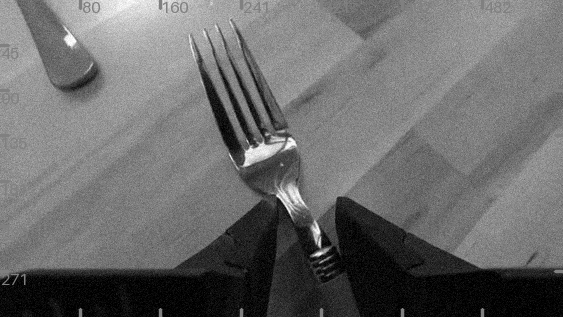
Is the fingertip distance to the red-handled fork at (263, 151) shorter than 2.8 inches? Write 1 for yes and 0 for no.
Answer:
1
